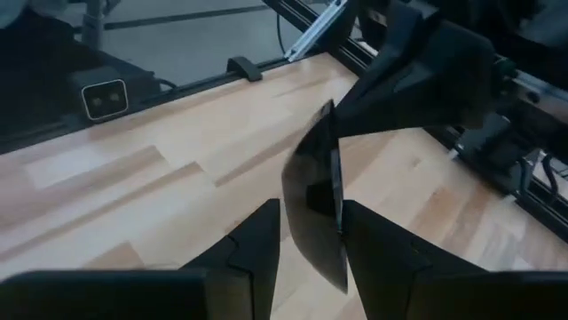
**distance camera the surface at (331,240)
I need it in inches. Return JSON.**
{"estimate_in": 4.2}

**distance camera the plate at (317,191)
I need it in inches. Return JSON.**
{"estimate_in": 4.2}

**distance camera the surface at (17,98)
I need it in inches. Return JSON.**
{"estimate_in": 12.2}

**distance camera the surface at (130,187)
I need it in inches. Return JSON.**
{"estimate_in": 11.3}

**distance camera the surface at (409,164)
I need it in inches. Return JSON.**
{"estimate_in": 17.4}

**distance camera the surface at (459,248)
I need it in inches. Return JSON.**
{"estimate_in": 14.4}

